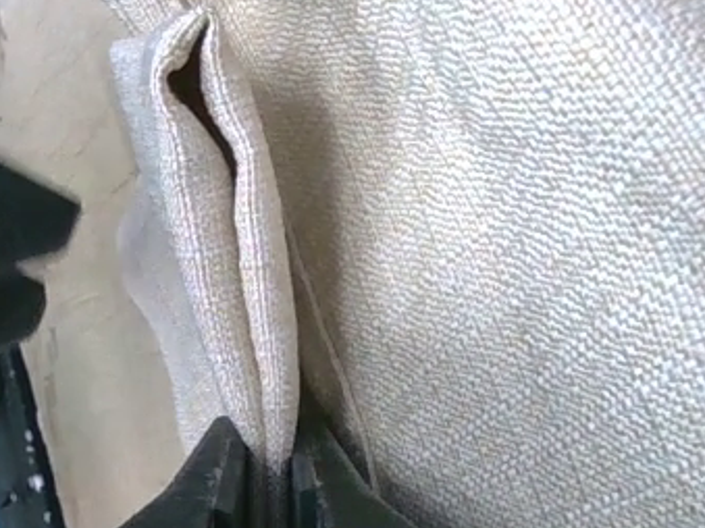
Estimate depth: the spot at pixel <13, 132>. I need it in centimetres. Roughly 30.7 centimetres from the viewpoint.
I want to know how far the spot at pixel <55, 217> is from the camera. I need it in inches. Roughly 6.4 inches from the viewpoint.
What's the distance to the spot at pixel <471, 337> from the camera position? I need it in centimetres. The depth is 11.3 centimetres.
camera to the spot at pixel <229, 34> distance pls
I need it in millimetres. The depth is 143 millimetres.
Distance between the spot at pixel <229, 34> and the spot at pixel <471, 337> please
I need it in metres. Around 0.064 metres, point to point.
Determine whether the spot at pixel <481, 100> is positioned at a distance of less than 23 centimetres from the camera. yes
